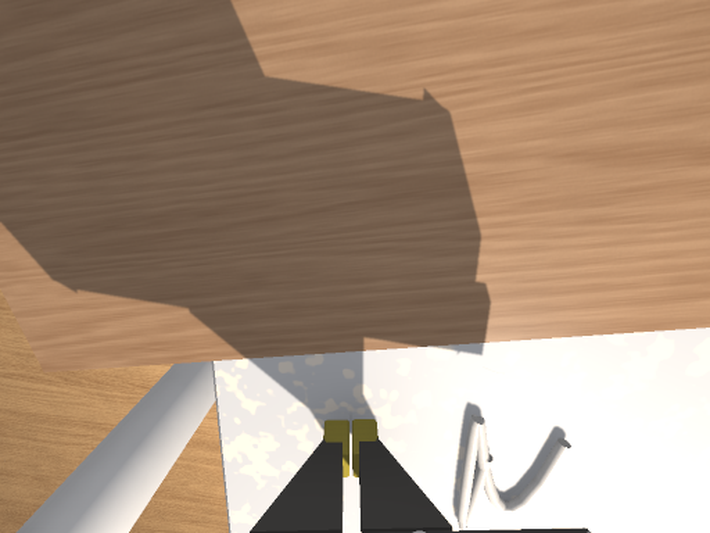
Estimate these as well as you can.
What's the distance to the spot at <210, 455> from the camera position?
A) 5108 mm
B) 1115 mm
C) 2386 mm
Answer: B)
Say whether the spot at <283, 383> sits closer to the lens than the spot at <121, 399> does.
A) Yes
B) No
Answer: A)
Tell me the distance between the camera and the spot at <563, 29>.
A) 43 mm
B) 91 mm
Answer: B)
I want to know how far the spot at <106, 236> is from the camera.
A) 124 mm
B) 44 mm
C) 74 mm
D) 208 mm
Answer: A)
